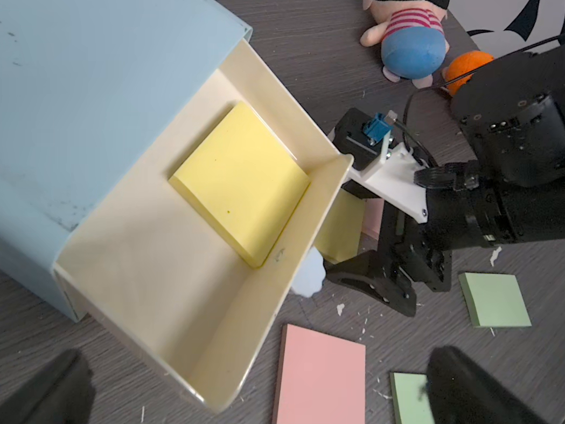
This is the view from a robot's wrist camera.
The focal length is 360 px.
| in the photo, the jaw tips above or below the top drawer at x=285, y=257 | below |
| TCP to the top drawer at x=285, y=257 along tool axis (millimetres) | 106 |
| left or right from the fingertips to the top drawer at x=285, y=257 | right |
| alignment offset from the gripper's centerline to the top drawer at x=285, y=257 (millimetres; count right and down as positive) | 20, 55 |
